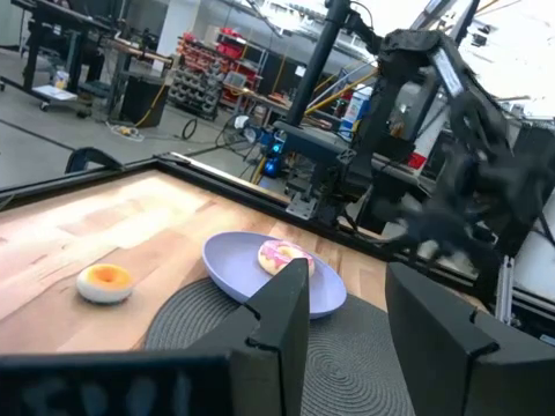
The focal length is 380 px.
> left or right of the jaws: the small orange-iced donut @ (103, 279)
The answer is left.
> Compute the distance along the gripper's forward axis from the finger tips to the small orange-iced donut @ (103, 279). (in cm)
21.2 cm.
